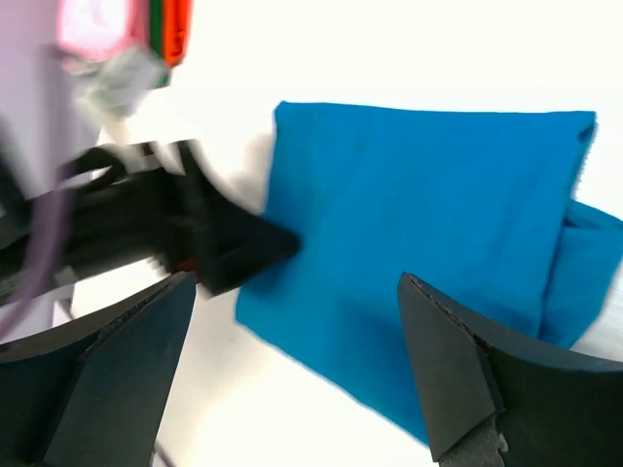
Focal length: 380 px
**Question:** Depth reading at the blue shirt at [428, 224]? Roughly is fine.
**Answer:** 25 centimeters

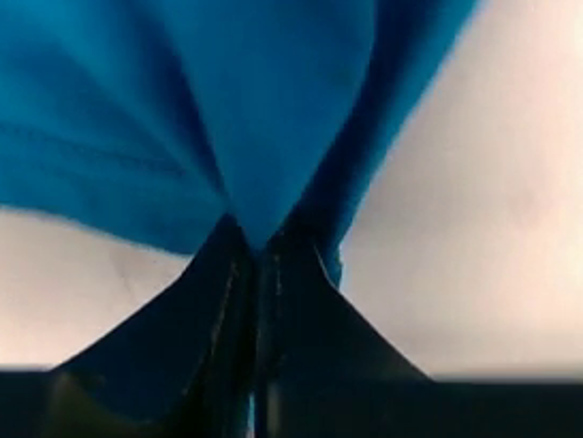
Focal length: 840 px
**Question:** Depth reading at the spot at pixel [169, 206]? Roughly is fine.
**Answer:** 16 centimeters

